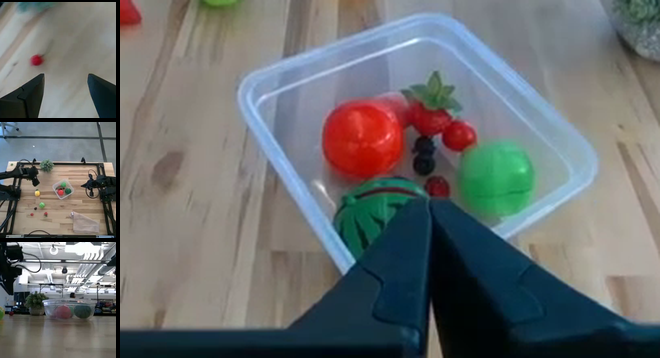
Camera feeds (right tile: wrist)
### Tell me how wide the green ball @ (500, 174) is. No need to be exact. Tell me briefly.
The green ball @ (500, 174): about 5 centimetres.

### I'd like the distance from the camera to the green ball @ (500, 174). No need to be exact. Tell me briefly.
It's roughly 30 centimetres from the lens.

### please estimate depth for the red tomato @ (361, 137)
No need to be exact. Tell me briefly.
About 33 centimetres.

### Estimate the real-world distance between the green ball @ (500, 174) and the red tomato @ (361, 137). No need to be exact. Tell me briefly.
9 centimetres or so.

